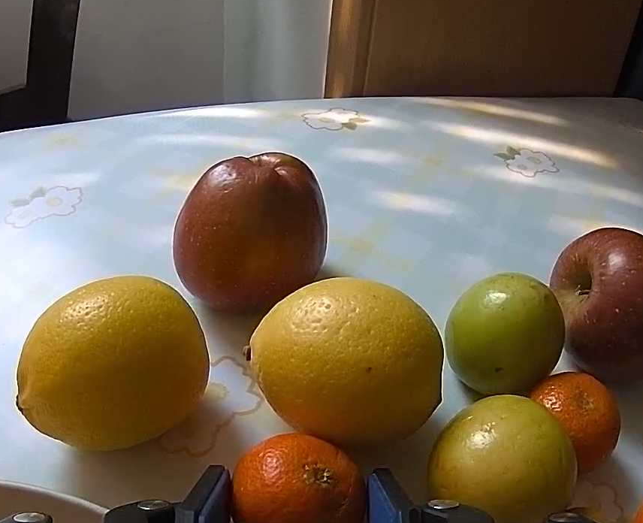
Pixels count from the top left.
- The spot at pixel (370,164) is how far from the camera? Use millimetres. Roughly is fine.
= 342
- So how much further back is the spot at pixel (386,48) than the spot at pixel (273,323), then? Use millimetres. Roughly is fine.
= 278
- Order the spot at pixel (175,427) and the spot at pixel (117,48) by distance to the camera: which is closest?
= spot at pixel (175,427)
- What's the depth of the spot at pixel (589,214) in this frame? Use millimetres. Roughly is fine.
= 329
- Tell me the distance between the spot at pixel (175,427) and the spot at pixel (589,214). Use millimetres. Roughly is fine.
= 278
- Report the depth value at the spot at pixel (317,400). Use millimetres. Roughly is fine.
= 161
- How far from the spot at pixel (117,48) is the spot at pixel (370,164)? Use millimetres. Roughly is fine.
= 786
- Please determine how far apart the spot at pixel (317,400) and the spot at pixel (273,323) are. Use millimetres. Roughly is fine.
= 29
